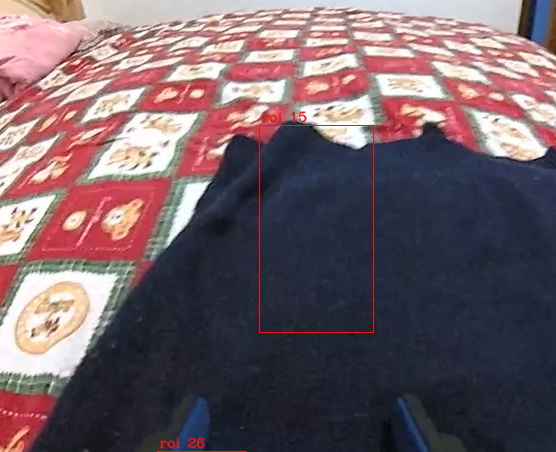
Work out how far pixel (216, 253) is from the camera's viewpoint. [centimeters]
From the viewpoint of this photo, pixel (216, 253) is 17.3 cm away.
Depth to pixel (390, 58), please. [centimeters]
The distance from the camera to pixel (390, 58) comes out to 50.8 cm.
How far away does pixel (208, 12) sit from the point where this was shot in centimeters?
Pixel (208, 12) appears at a camera distance of 172.9 cm.
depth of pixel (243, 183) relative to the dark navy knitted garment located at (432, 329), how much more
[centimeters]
Pixel (243, 183) is farther from the camera than the dark navy knitted garment located at (432, 329) by 8.0 cm.
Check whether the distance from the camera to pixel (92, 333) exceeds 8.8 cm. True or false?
True
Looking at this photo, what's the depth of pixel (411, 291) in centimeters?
In camera coordinates, pixel (411, 291) has a depth of 14.3 cm.
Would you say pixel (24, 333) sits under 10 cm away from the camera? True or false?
False
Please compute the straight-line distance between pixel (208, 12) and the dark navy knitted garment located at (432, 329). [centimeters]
Pixel (208, 12) and the dark navy knitted garment located at (432, 329) sit about 203.4 cm from each other.
